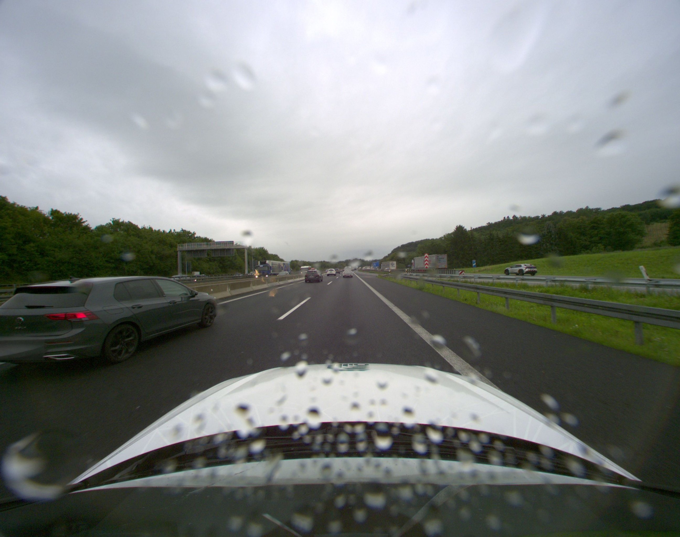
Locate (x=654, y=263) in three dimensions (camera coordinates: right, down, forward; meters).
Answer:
(32.72, -0.41, 26.90)

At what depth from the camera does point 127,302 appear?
458 cm

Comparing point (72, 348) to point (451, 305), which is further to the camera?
point (451, 305)

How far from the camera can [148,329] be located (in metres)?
5.01

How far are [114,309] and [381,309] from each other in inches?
287

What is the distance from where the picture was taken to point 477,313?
27.4 feet

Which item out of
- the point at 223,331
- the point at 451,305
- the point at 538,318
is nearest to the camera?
the point at 223,331

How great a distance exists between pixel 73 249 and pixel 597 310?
59.0 m

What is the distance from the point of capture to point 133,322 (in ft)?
15.0

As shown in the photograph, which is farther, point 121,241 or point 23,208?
point 121,241

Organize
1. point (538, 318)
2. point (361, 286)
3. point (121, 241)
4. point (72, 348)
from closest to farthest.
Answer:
1. point (72, 348)
2. point (538, 318)
3. point (361, 286)
4. point (121, 241)

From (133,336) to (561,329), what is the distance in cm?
919

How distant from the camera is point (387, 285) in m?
23.2

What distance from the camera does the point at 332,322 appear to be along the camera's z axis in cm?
725

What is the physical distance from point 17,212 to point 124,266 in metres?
15.1

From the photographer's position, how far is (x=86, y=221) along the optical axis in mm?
47602

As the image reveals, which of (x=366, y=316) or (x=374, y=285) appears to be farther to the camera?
(x=374, y=285)

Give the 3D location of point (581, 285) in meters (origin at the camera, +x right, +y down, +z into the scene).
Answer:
(10.98, 0.85, 11.79)

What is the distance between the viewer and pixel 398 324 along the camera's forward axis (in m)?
6.75

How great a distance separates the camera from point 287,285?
24452mm

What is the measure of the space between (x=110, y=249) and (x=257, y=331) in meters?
60.0

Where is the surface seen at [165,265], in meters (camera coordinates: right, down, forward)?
(-41.84, -0.27, 59.53)

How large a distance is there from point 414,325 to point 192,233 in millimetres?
86898
